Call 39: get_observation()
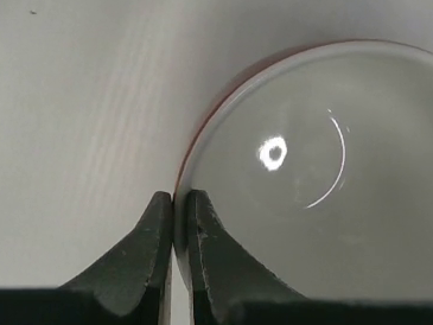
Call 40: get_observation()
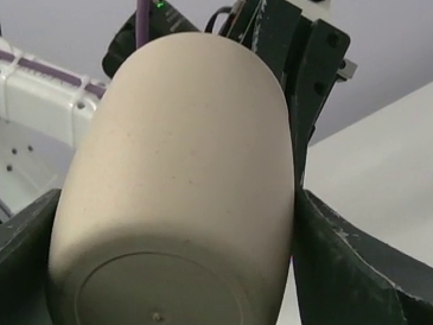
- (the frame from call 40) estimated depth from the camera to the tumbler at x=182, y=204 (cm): 10
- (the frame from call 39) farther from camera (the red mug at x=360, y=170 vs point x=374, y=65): red mug at x=360, y=170
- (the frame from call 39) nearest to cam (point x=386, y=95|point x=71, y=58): point x=386, y=95
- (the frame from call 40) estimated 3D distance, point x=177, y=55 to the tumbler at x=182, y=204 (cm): 6
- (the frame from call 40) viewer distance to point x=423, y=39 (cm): 80
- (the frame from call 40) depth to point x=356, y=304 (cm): 9
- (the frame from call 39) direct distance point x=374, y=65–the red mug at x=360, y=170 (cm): 5
